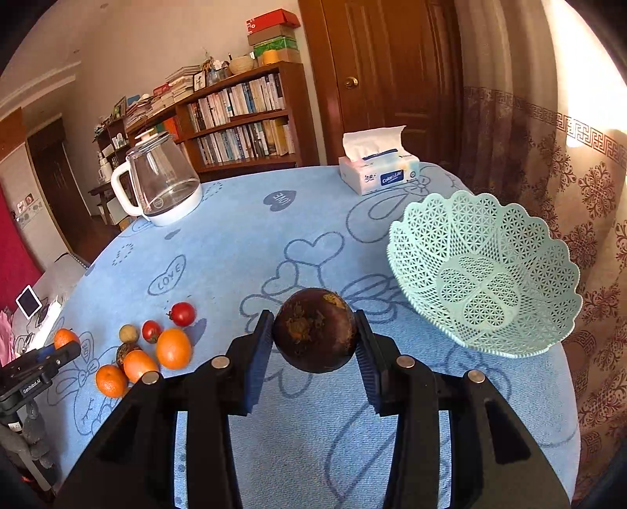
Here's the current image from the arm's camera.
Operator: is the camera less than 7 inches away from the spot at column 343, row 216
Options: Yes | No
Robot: No
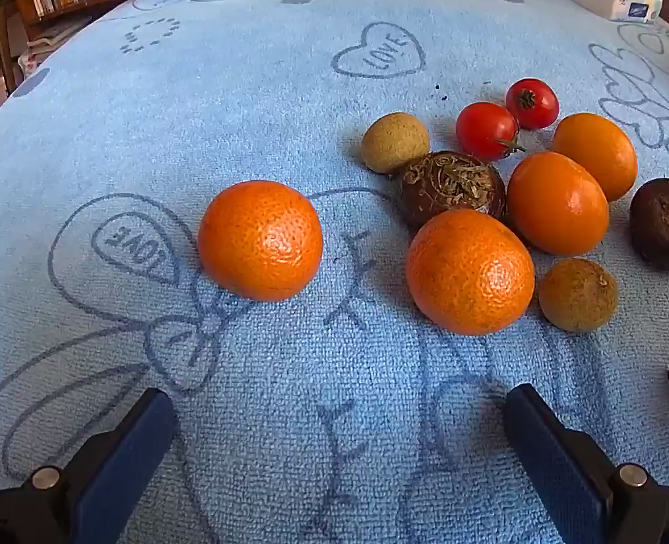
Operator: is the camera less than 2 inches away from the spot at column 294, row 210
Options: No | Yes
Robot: No
